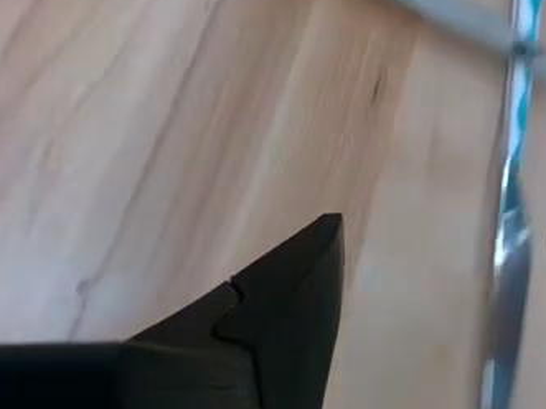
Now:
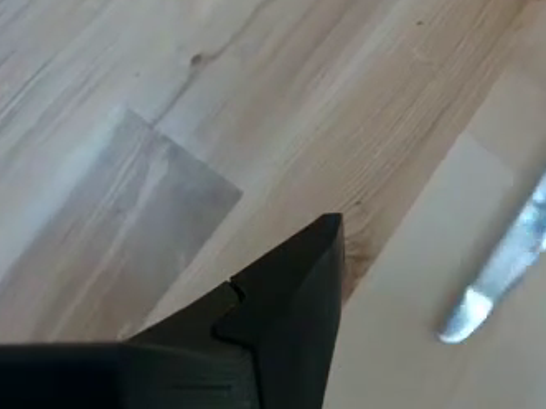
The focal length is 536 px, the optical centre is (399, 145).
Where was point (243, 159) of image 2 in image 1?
hidden
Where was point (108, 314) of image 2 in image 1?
out of view
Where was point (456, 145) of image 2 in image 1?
[361, 267]
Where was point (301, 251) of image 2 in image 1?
on the gripper
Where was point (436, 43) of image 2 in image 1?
[311, 179]
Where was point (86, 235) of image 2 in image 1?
out of view
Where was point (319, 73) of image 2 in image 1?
[210, 254]
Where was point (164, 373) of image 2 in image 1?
on the gripper
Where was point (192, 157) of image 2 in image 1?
hidden
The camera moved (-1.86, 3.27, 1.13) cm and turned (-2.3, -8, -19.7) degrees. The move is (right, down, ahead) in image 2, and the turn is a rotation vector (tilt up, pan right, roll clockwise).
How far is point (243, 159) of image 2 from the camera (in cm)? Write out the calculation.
In image 1: hidden, so can't triangulate
Depth by eye ≈ 15.7 cm
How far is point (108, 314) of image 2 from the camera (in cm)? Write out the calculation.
In image 1: out of view, so can't triangulate
Depth by eye ≈ 14.0 cm
